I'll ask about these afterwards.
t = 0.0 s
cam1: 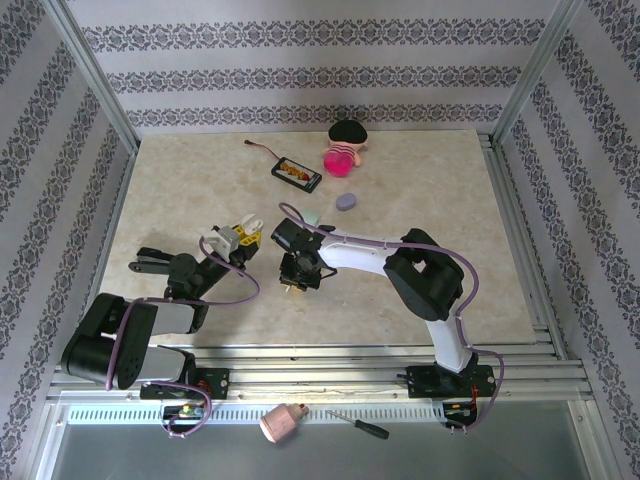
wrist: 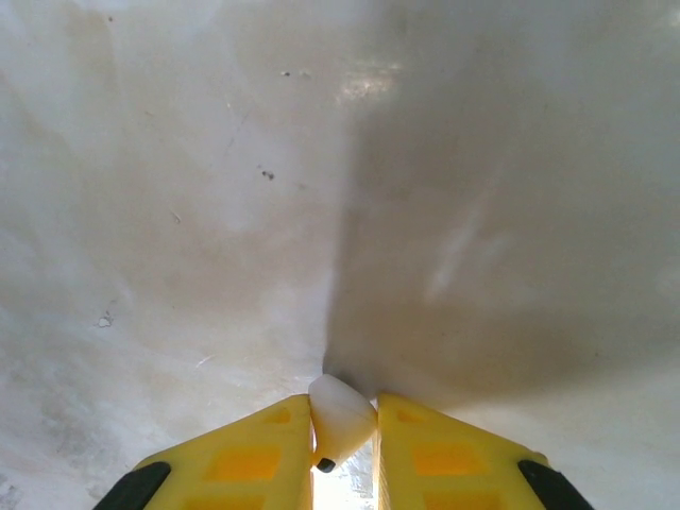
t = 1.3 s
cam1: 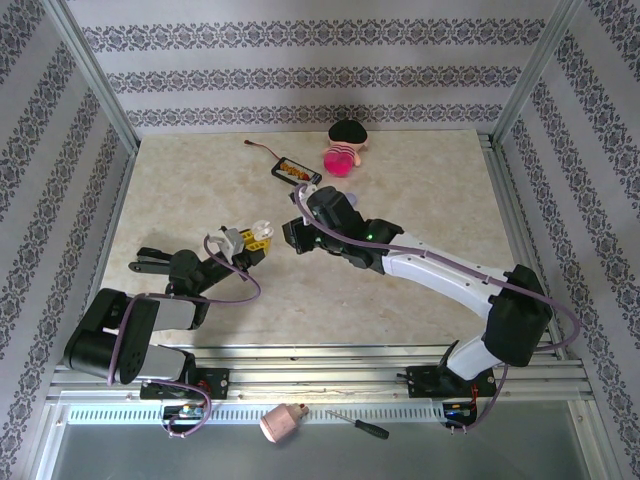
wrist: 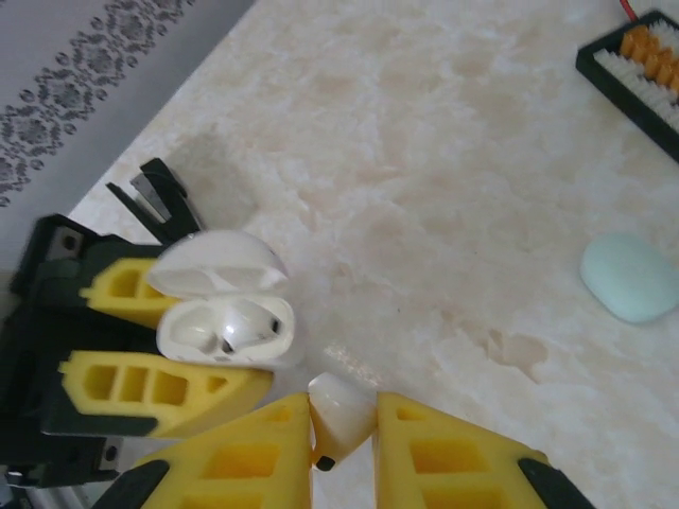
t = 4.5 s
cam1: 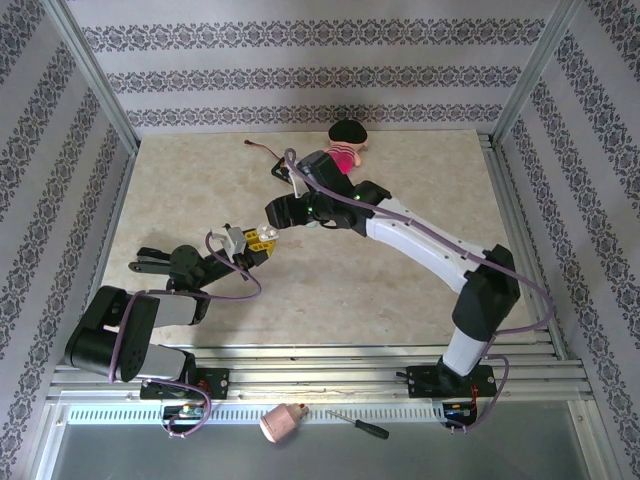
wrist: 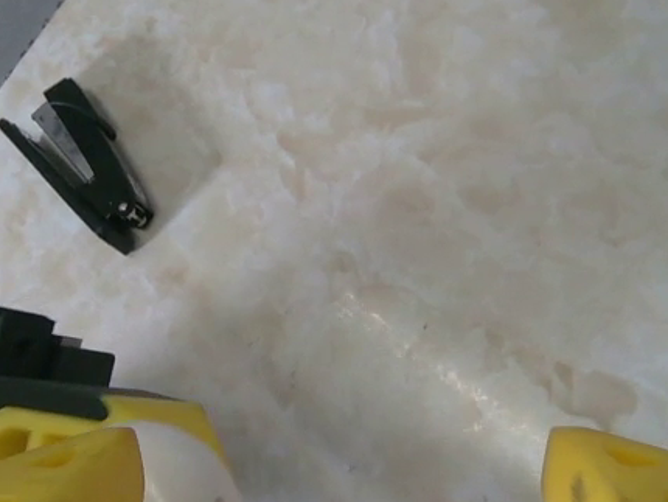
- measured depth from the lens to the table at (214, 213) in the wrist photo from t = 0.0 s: 83 mm.
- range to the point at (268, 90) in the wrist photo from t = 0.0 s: 68 mm.
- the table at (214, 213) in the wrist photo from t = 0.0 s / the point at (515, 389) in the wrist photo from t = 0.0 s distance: 68 mm.
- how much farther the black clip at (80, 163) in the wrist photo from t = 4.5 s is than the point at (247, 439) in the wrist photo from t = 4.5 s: 76 mm.
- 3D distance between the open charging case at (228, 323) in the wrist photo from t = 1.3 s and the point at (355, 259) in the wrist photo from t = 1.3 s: 238 mm.
